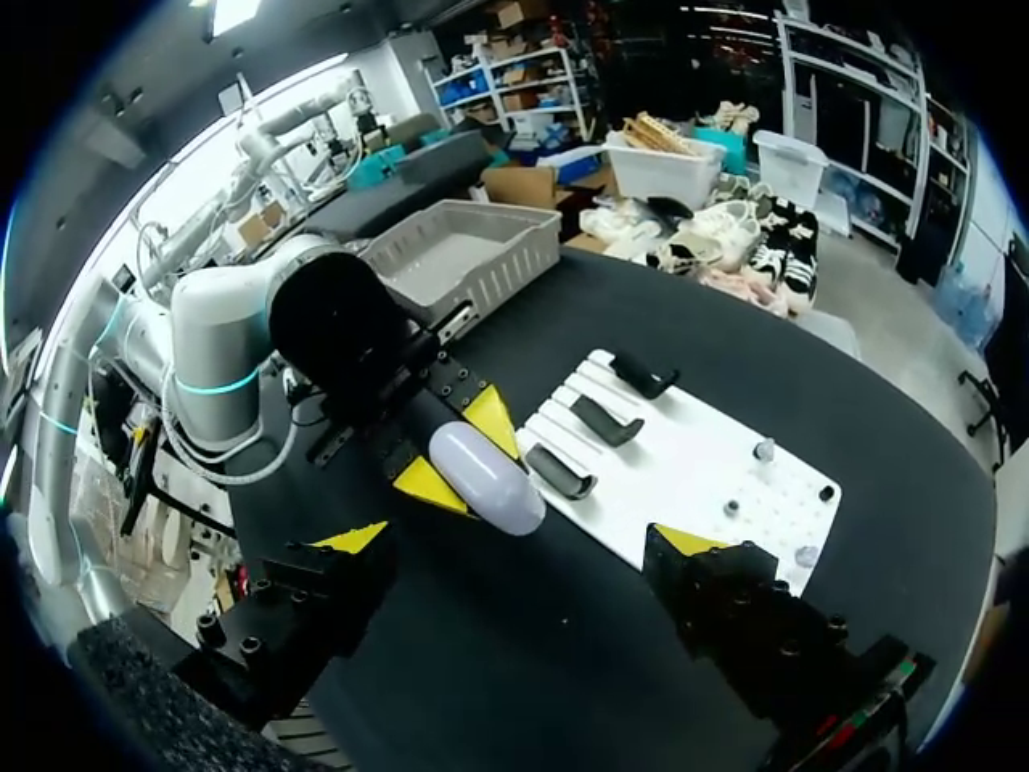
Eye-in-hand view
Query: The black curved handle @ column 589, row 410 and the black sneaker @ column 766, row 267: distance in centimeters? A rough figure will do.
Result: Approximately 74 centimetres.
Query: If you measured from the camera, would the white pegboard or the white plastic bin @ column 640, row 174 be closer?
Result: The white pegboard.
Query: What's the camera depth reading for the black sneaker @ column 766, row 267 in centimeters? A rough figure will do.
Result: Approximately 64 centimetres.
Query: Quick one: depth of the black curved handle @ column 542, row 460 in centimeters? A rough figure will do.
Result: Approximately 27 centimetres.
